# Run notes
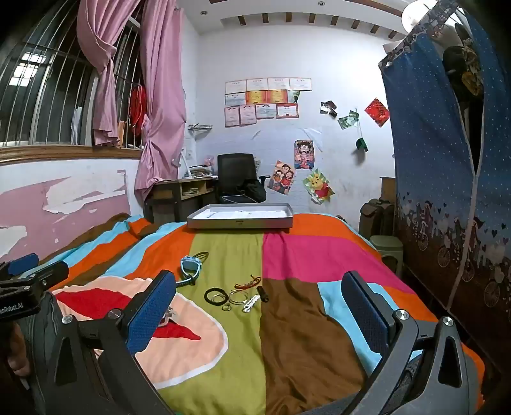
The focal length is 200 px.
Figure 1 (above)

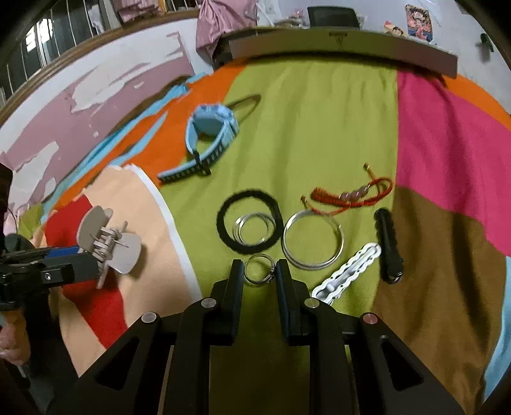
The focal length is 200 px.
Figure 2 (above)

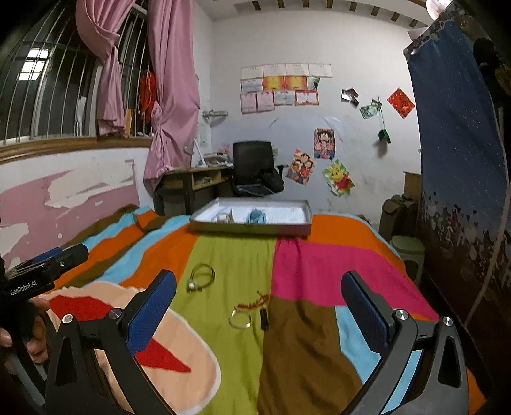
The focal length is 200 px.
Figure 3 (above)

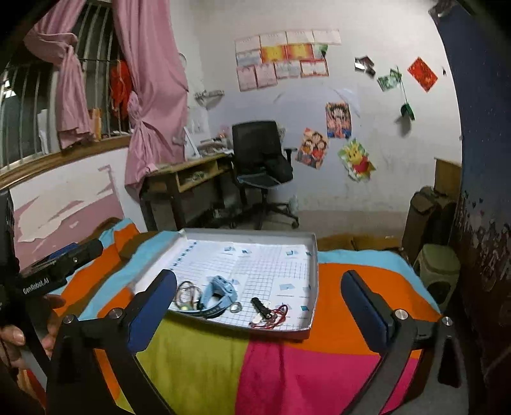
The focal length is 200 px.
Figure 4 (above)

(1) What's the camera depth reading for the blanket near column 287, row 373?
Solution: The range from the camera to the blanket near column 287, row 373 is 20 centimeters.
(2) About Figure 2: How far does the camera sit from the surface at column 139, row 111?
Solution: The distance from the camera to the surface at column 139, row 111 comes out to 73 centimeters.
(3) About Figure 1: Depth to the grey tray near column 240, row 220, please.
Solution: From where the picture was taken, the grey tray near column 240, row 220 is about 60 centimeters away.
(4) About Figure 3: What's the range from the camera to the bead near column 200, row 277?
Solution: From the lens, the bead near column 200, row 277 is about 43 centimeters away.
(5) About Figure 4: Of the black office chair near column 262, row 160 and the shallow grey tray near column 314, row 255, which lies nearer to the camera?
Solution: Of the shallow grey tray near column 314, row 255 and the black office chair near column 262, row 160, the one nearer the lens is the shallow grey tray.
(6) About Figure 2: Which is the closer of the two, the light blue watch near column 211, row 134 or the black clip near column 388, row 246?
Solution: Depth-wise, of the light blue watch near column 211, row 134 and the black clip near column 388, row 246, the nearer is the black clip.
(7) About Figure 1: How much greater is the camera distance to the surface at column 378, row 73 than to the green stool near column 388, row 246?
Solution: Measured from the camera, the surface at column 378, row 73 sits behind the green stool near column 388, row 246 by 86 centimeters.
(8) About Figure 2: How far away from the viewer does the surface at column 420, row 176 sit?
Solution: The depth of the surface at column 420, row 176 is 12 centimeters.
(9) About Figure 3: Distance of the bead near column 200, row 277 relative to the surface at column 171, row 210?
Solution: The surface at column 171, row 210 and the bead near column 200, row 277 sit about 124 centimeters from each other.
